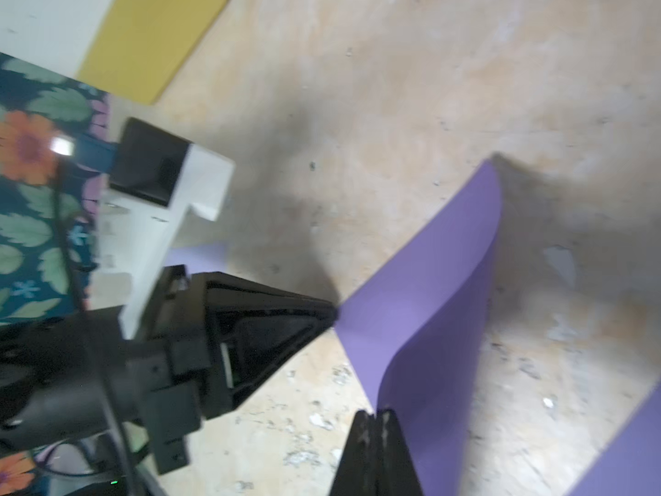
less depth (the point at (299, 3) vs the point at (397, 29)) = the point at (397, 29)
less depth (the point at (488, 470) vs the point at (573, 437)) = the point at (573, 437)
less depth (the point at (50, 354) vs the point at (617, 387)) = the point at (617, 387)
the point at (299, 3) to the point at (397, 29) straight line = 11.0 centimeters
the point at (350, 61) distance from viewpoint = 22.5 centimeters
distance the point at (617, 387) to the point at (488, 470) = 7.3 centimeters
